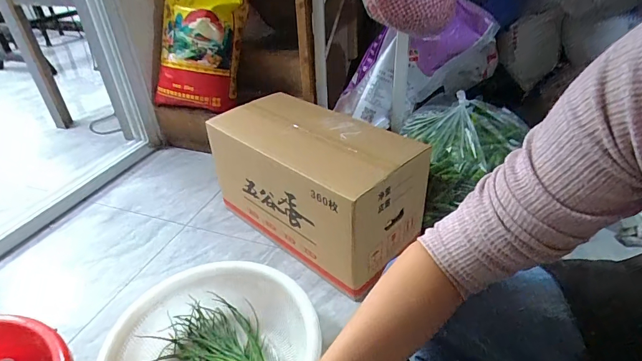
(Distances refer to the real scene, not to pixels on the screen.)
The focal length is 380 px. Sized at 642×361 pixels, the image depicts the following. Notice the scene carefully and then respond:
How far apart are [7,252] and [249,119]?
84.2 centimetres

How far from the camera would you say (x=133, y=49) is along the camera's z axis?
1410 mm

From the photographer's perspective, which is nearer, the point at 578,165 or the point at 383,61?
the point at 578,165

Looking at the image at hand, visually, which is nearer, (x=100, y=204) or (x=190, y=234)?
(x=190, y=234)

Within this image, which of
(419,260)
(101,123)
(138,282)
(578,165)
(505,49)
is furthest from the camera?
(101,123)

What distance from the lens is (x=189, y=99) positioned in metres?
1.52

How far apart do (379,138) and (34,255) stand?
111.3 cm

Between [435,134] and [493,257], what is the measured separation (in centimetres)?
83.2

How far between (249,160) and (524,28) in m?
1.29

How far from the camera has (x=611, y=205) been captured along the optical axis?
0.27 meters

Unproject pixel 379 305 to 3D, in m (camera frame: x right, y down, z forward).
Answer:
(0.054, 0.116, 0.352)

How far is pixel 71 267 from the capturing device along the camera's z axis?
116.3cm

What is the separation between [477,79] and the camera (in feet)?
5.45

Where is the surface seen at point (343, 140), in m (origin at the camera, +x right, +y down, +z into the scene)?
(0.059, -0.105, 0.995)

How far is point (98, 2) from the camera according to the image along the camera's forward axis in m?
1.32

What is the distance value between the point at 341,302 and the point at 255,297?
21.7 centimetres

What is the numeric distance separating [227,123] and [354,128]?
0.39 m

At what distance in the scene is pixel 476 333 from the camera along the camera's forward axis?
1.399 feet

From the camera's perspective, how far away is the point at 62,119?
1.90 m

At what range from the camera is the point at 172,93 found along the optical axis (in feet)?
5.04

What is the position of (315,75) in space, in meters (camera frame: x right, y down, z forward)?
(-0.020, -0.405, 1.475)

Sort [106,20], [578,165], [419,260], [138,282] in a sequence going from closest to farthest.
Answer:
[578,165], [419,260], [138,282], [106,20]
